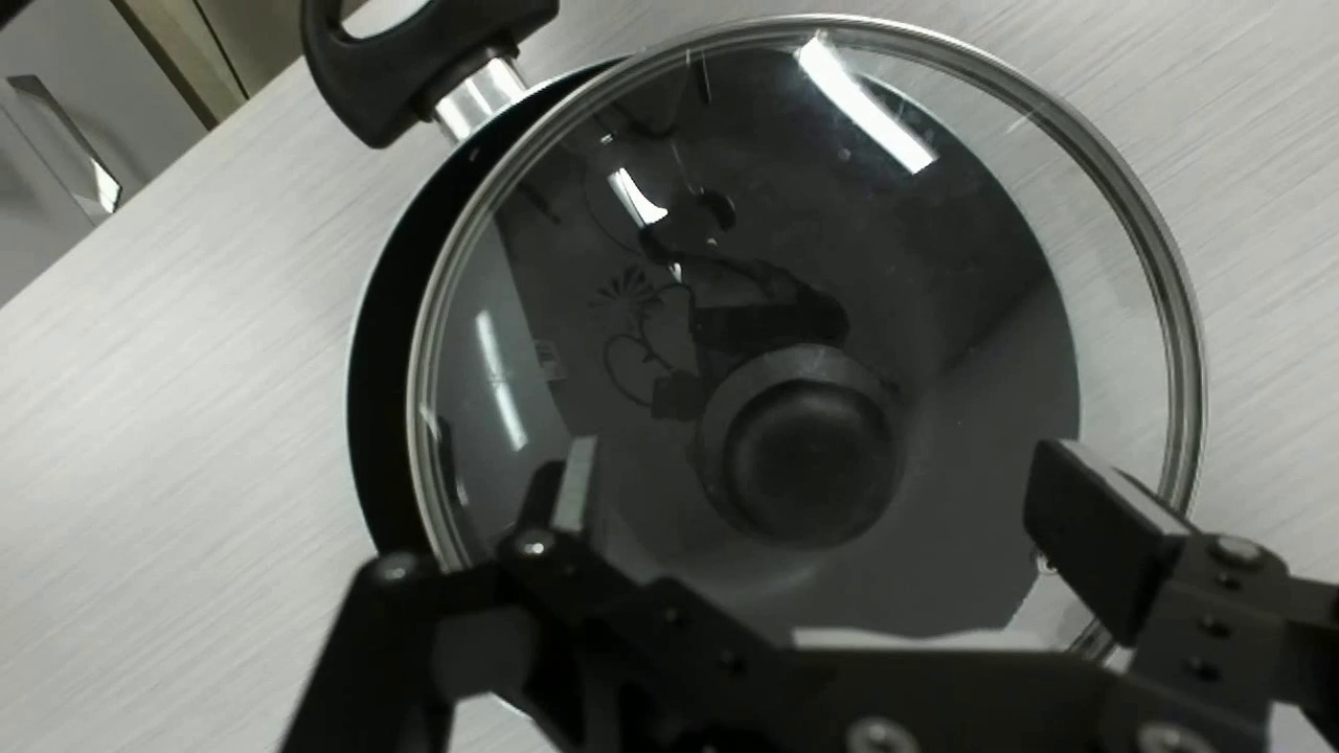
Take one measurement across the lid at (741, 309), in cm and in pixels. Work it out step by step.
Physical span ≈ 22.8 cm
Edges: (446, 243), (1202, 412)
Apparent span = √((1202 - 446)² + (412 - 243)²) = 775 px
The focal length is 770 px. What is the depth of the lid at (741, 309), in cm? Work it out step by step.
Depth = focal length × physical span / apparent span = 770 × 22.8 / 775 = 22.7 cm
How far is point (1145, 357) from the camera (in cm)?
35.5
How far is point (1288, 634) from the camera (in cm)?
11.1
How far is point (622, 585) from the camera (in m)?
0.104
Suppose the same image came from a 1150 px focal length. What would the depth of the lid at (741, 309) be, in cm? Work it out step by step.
Depth = focal length × physical span / apparent span = 1150 × 22.8 / 775 = 33.8 cm
